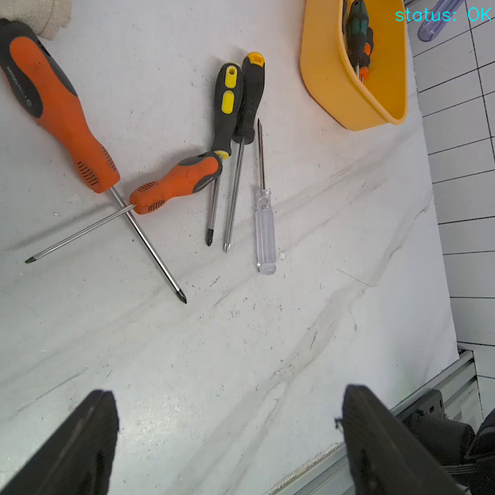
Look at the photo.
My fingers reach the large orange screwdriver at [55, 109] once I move 93 millimeters to the left, 47 millimeters up and 136 millimeters forward.
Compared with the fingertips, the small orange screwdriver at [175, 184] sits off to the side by 31 millimeters to the left.
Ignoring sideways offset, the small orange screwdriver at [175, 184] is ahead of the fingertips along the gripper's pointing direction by 166 millimeters.
